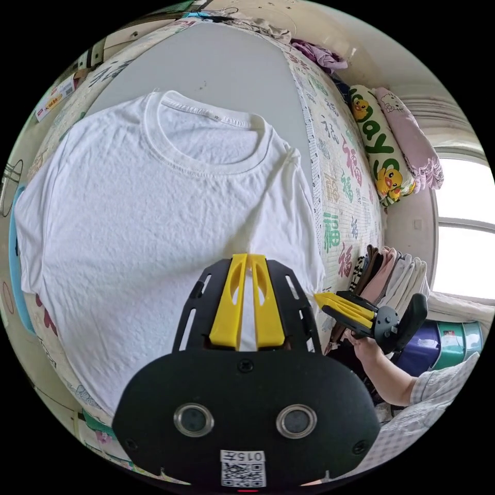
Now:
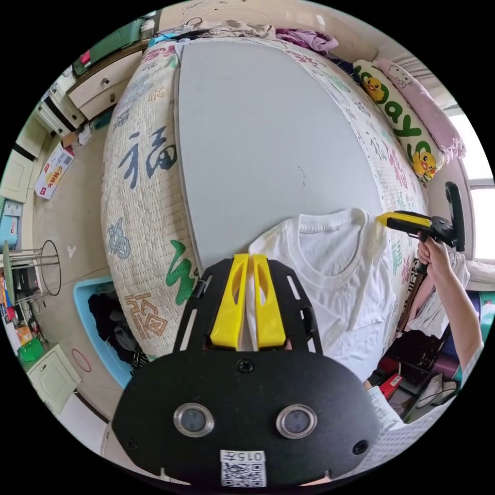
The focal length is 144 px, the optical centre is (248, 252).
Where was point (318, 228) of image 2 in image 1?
[191, 108]
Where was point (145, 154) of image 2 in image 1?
out of view
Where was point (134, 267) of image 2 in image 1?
out of view
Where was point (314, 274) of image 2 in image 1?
[165, 143]
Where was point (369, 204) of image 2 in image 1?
[289, 141]
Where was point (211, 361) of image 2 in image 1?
on the gripper
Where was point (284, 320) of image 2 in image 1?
on the gripper
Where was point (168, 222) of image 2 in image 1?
out of view
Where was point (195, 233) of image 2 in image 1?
out of view
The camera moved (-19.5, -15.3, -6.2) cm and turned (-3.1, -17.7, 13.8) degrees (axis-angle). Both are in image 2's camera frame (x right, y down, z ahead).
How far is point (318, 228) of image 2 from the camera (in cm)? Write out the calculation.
Match in image 1: (191, 108)
Lens distortion: too large to triangulate
Depth ≈ 21.4 cm
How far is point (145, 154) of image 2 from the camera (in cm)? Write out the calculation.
Match in image 1: out of view, so can't triangulate
Depth ≈ 17.3 cm
